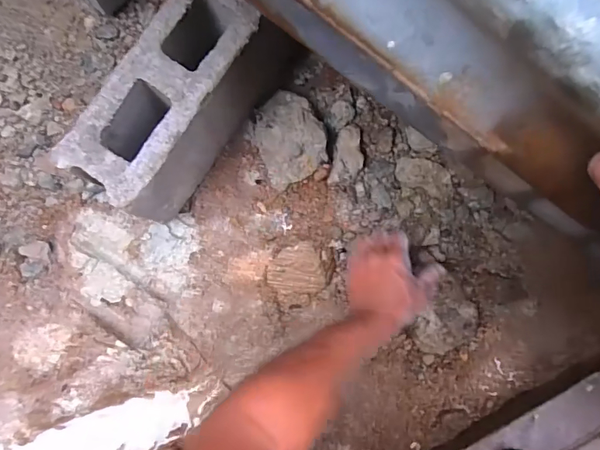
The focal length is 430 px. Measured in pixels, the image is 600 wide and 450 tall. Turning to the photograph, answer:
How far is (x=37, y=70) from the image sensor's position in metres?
0.63

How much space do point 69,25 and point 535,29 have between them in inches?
26.29

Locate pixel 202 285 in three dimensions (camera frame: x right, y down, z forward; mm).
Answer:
(-144, 89, 636)

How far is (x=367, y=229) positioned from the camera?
0.64m

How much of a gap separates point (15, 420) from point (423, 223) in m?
0.65

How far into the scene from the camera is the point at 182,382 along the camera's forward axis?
619mm

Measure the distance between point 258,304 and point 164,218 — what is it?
185mm

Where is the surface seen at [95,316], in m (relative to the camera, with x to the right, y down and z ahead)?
(-0.299, 0.133, 0.630)

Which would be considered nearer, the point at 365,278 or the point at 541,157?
the point at 541,157

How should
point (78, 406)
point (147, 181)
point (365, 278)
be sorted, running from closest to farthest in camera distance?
point (147, 181), point (365, 278), point (78, 406)

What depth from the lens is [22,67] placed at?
0.63 meters

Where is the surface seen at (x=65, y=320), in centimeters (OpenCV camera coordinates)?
(-34.0, 13.9, 62.6)

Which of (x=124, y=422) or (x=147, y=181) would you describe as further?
(x=124, y=422)

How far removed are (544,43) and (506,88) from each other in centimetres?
4.6

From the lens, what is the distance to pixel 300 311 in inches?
25.41

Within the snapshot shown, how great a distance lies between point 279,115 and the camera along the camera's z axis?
0.62 m

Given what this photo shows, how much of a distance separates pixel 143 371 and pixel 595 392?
60.8cm

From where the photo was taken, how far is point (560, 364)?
625mm

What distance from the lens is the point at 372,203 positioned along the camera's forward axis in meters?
0.64

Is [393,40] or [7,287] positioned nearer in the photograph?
[393,40]

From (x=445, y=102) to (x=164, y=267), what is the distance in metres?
0.51

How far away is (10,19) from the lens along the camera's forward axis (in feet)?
2.08

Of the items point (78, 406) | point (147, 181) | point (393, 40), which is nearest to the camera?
point (393, 40)
